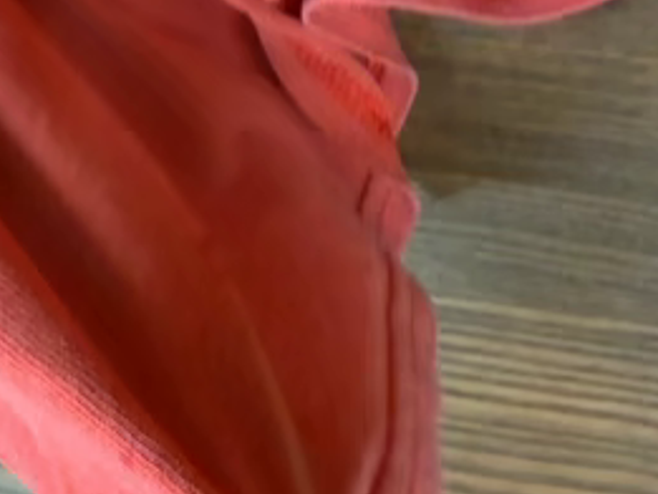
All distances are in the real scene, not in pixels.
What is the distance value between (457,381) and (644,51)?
99mm

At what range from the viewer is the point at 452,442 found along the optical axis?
237 mm

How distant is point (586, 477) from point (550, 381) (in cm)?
3.3

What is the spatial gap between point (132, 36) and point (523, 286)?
0.112 meters

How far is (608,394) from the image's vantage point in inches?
8.43

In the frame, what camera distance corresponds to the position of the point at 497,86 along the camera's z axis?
188 millimetres

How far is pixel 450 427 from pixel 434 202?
0.230 feet

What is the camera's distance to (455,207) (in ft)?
0.670

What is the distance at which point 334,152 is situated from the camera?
0.177 m

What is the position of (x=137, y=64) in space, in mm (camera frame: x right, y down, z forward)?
(-42, -40, 181)

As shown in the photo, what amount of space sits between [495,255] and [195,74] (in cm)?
8.6

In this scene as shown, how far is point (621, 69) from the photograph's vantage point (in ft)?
0.583

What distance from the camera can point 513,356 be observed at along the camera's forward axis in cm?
21.8

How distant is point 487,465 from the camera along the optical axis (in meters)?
0.237

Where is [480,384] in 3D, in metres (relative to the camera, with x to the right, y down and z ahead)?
(0.041, 0.038, 0.225)

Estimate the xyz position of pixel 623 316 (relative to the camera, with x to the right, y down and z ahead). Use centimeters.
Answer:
(7.3, 1.7, 20.3)

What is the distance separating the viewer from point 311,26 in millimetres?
171
